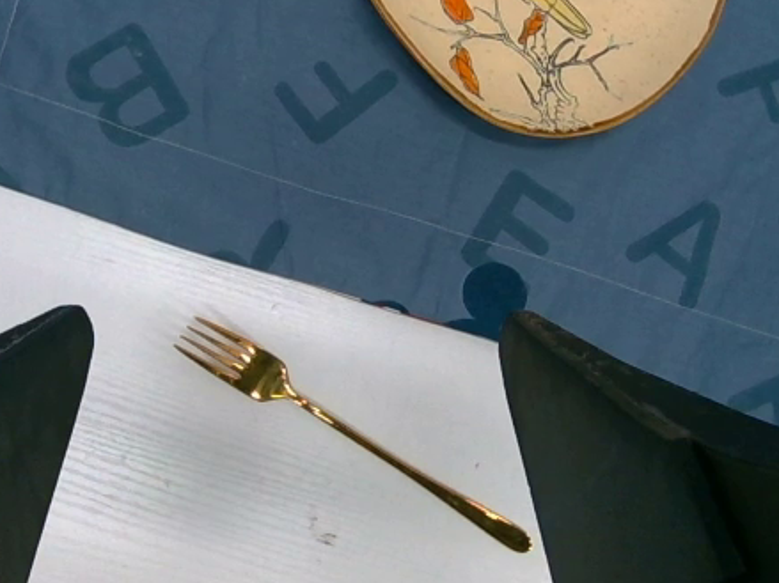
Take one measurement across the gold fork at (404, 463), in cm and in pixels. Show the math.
Physical size ≈ 20.9 cm
Endpoints: (188, 331), (531, 542)
Size in pixels = √((531 - 188)² + (542 - 331)²) = 403 px
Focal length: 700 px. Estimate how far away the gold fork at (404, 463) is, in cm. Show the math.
Depth = focal length × physical size / size in pixels = 700 × 20.9 / 403 = 36.3 cm
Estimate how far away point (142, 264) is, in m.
0.34
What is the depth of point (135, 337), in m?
0.34
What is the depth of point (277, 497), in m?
0.34
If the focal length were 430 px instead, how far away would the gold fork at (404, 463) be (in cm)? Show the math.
Depth = focal length × physical size / size in pixels = 430 × 20.9 / 403 = 22.3 cm
